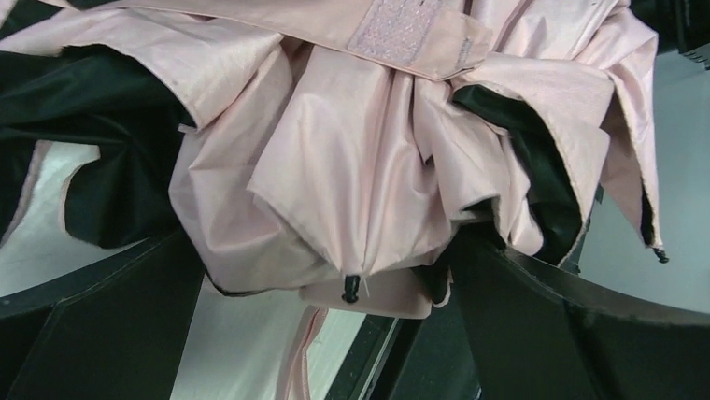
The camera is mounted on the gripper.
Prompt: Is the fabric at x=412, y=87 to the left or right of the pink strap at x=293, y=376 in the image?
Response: right

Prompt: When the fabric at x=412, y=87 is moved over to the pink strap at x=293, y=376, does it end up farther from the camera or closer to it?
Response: farther

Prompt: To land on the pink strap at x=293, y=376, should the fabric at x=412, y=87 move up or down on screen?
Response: down

